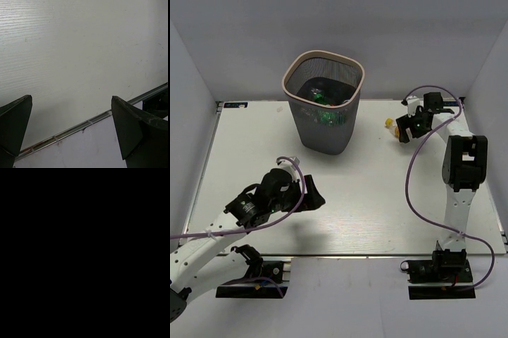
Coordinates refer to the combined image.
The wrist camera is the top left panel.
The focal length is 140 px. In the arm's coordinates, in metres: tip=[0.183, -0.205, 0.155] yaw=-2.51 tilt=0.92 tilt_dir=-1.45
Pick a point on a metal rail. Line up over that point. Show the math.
Metal rail: pixel (89, 121)
Where the gripper would land: (33, 84)
Error right in the image ~ 0.134 m
Error up in the image ~ -0.101 m
Image right, in the arm's axes = (cos(yaw), sin(yaw)) = (cos(-2.51), sin(-2.51)) = (-0.807, -0.590)
Image up, in the arm's axes = (-sin(yaw), cos(yaw)) = (0.590, -0.807)
Move = error right * image right + error up * image up = 0.134 * (-0.807, -0.590) + (-0.101) * (0.590, -0.807) = (-0.168, 0.002) m
Target = tip + move = (0.183, -0.205) + (-0.168, 0.002) = (0.015, -0.203) m
Distance to move = sqrt((-0.168)**2 + 0.002**2) = 0.168 m
Lined up before moving (within 0.02 m)? 0.168 >= 0.02, so no
